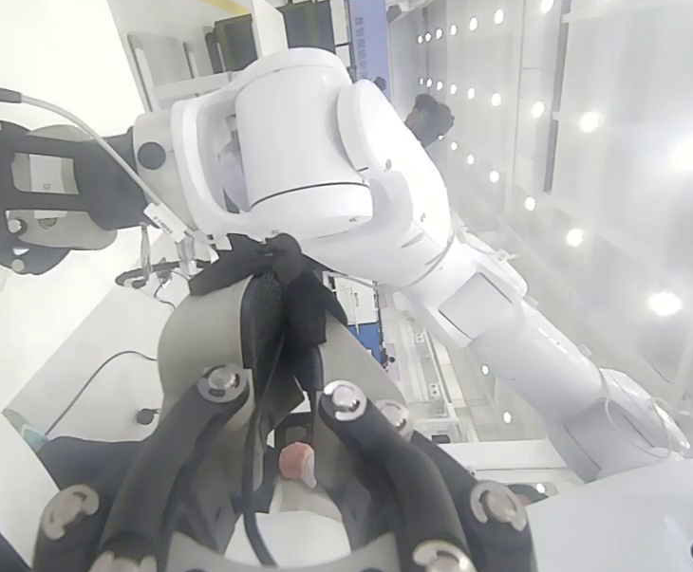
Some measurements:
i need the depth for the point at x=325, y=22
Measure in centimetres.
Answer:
295.1 cm.
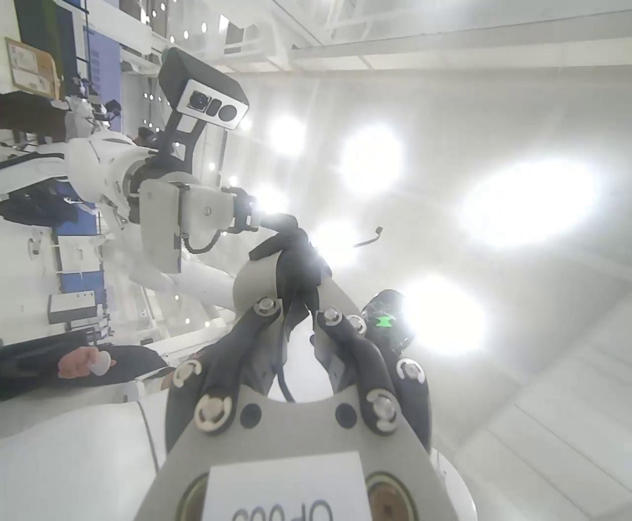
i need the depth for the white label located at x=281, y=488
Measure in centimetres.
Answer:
4.7 cm.
